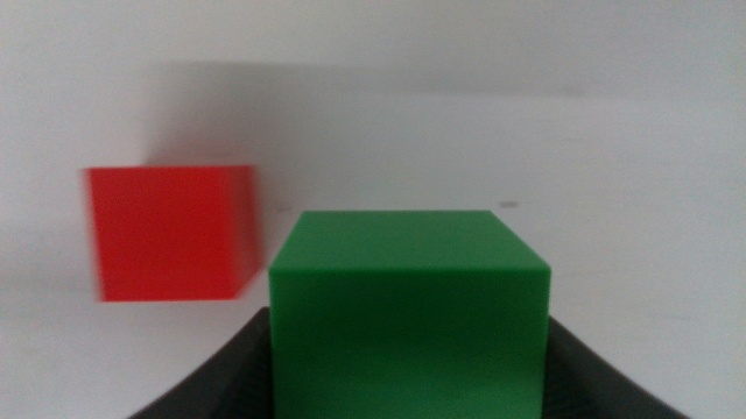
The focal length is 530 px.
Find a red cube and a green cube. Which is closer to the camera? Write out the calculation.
Red cube: pixel (175, 214), depth ≈ 17.8 cm
Green cube: pixel (410, 289), depth ≈ 10.8 cm
Compare the depths: 10.8 < 17.8
Closer: green cube
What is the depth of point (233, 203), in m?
0.190
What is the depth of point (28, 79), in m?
0.228
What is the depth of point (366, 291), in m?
0.107
